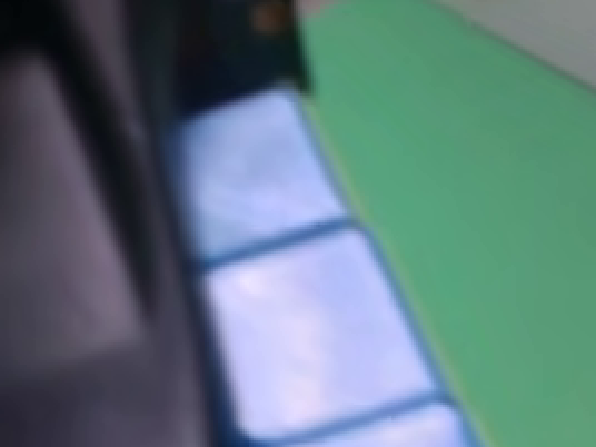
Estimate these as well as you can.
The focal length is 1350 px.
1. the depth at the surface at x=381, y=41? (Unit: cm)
78 cm
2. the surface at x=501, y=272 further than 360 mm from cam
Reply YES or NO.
YES
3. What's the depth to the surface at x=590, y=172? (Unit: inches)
26 in
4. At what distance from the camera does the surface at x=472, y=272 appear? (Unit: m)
0.62 m
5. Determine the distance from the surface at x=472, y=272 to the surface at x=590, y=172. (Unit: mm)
92 mm
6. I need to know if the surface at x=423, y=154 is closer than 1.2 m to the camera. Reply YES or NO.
YES
